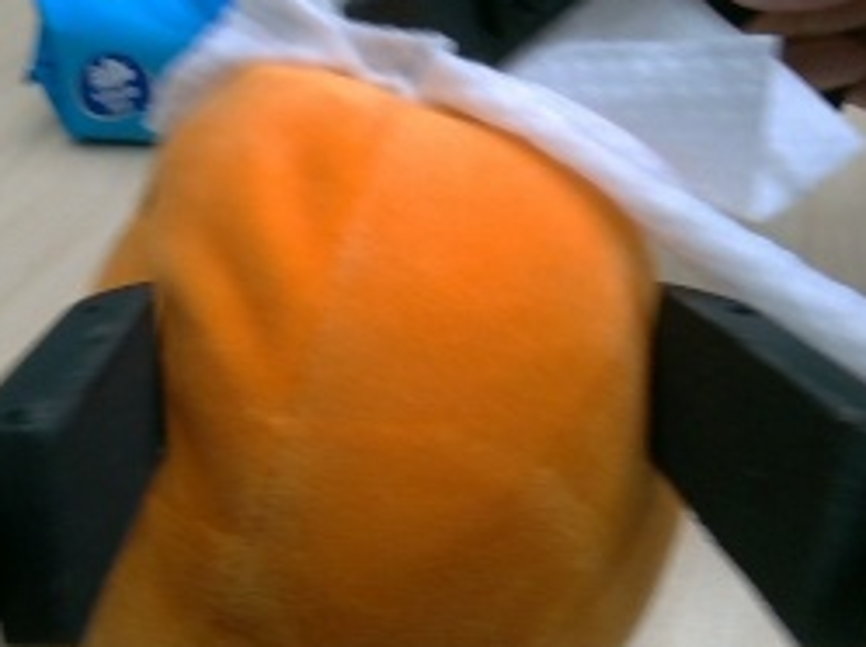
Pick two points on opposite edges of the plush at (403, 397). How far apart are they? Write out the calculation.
Real span ~ 5.8 cm
Edge pixels: (164, 378), (646, 418)
Apparent span = sqrt((646 - 164)**2 + (418 - 378)**2) = 484 px
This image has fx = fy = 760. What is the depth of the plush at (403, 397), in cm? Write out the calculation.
Depth = focal length * real span / apparent span = 760 * 5.8 / 484 = 9.1 cm
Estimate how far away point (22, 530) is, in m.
0.06
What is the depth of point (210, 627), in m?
0.09
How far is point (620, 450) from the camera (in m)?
0.09
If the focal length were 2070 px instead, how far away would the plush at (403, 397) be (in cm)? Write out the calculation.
Depth = focal length * real span / apparent span = 2070 * 5.8 / 484 = 24.8 cm
